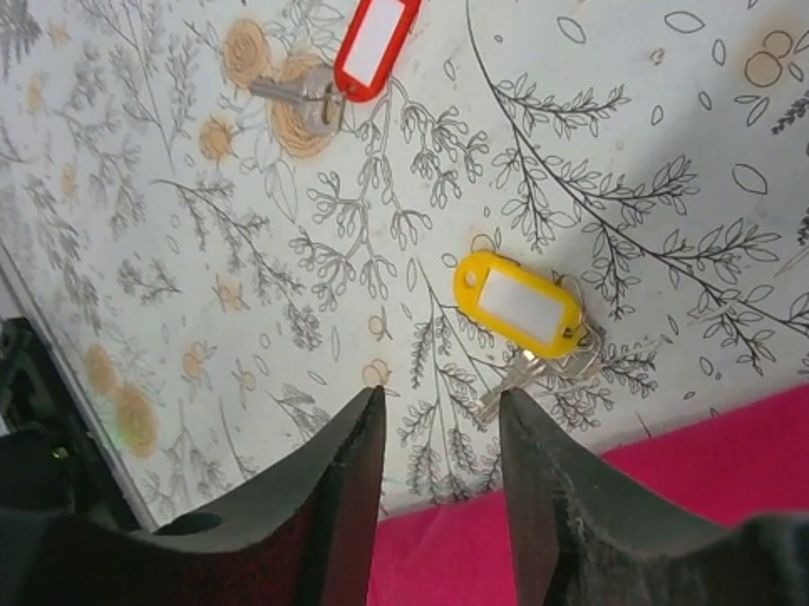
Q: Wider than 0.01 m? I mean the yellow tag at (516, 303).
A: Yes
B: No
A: A
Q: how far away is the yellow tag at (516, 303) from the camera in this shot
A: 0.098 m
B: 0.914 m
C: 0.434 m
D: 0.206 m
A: D
